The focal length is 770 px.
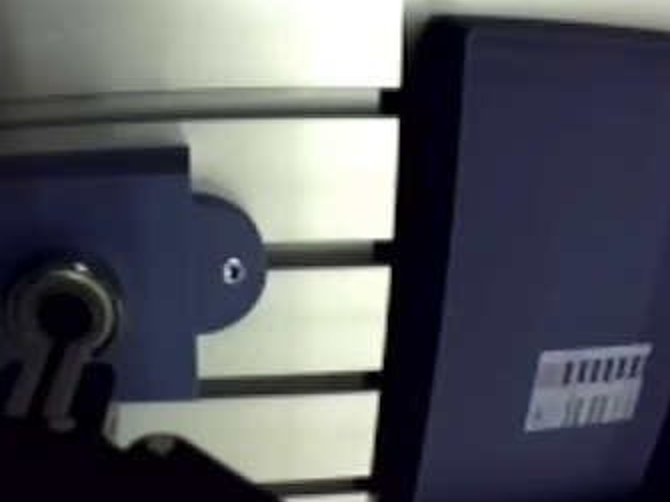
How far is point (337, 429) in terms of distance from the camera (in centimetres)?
27.7

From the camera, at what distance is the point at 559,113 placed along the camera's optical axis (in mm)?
233

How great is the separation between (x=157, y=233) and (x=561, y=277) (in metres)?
0.14

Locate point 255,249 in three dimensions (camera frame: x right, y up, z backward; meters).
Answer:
(-0.024, 0.001, -0.232)

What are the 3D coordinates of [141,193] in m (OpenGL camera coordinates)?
(-0.052, 0.016, -0.203)

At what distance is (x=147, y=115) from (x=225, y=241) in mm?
44

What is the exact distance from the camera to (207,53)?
0.21m

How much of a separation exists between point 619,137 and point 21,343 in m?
0.20

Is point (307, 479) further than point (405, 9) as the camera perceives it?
Yes

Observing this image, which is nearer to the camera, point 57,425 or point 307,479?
point 57,425

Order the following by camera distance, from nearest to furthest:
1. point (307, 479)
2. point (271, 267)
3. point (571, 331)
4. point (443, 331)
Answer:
point (443, 331) < point (271, 267) < point (571, 331) < point (307, 479)

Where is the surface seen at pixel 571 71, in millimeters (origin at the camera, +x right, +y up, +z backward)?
(75, 56, -227)

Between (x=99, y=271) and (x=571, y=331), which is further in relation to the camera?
(x=571, y=331)

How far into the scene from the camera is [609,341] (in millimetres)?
274

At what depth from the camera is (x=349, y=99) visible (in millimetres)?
233

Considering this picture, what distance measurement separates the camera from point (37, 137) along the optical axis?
21.4 centimetres

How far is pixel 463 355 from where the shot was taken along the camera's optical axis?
0.868 feet

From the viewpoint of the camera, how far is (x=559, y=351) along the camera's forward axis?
272 mm

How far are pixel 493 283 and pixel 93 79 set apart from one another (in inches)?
5.64

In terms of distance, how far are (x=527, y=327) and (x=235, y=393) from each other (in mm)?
106

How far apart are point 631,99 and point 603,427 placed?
13.2 cm

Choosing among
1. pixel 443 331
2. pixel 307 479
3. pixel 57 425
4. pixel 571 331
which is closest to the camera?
pixel 57 425

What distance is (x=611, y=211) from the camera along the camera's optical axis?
0.25 meters
